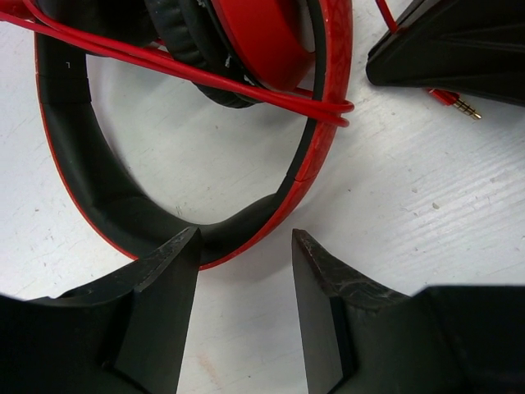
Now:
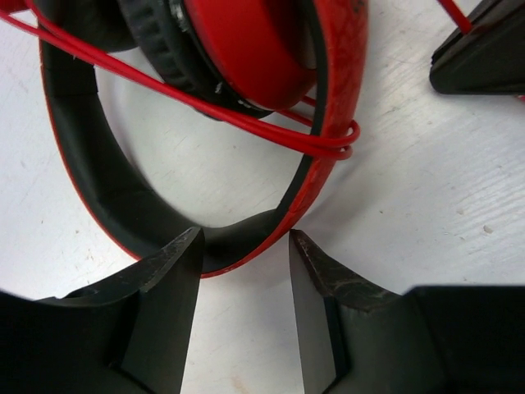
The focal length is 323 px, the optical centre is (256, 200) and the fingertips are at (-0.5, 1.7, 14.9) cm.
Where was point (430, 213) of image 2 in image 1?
[390, 192]
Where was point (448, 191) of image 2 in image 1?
[406, 173]
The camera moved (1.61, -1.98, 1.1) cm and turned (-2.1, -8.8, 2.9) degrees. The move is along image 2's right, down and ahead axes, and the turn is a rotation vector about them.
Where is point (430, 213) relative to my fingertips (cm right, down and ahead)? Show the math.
Match in image 1: (390, 192)
Lens distortion: small
Without the rotation = (390, 192) rotated by (2.1, 8.8, -2.9) degrees = (452, 170)
Disparity in y = 170 - 213 = -43 px
Pixels from centre = 170 - 200 = -30 px
Depth = (focal length · move down - pixels from centre · move ahead) / disparity = (323 · (-1.98) - (-30) · 1.1) / (-43) = (-639.54 - (-33)) / (-43) = -606.54 / (-43) = 14.1 cm
Right of the camera = (x - centre x) · depth / focal length = (430 - 256) · 14.1 / 323 = 7.6 cm
Down from the camera = (y - centre y) · depth / focal length = (213 - 200) · 14.1 / 323 = 0.6 cm
From the fingertips = (right, down, depth) - fingertips = (7.6, 0.6, 14.1) - (-0.5, 1.7, 14.9) = (8.1, -1.1, -0.8) cm
Would the fingertips close on that exact spot? no
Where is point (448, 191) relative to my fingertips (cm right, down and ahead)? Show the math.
Match in image 1: (406, 173)
Lens distortion: small
Without the rotation = (406, 173) rotated by (2.1, 8.8, -2.9) degrees = (470, 148)
Disparity in y = 148 - 191 = -43 px
Pixels from centre = 148 - 200 = -52 px
Depth = (focal length · move down - pixels from centre · move ahead) / disparity = (323 · (-1.98) - (-52) · 1.1) / (-43) = (-639.54 - (-57.2)) / (-43) = -582.34 / (-43) = 13.5 cm
Right of the camera = (x - centre x) · depth / focal length = (448 - 256) · 13.5 / 323 = 8.0 cm
Down from the camera = (y - centre y) · depth / focal length = (191 - 200) · 13.5 / 323 = -0.4 cm
From the fingertips = (right, down, depth) - fingertips = (8.0, -0.4, 13.5) - (-0.5, 1.7, 14.9) = (8.5, -2.1, -1.4) cm
Would the fingertips close on that exact spot? no
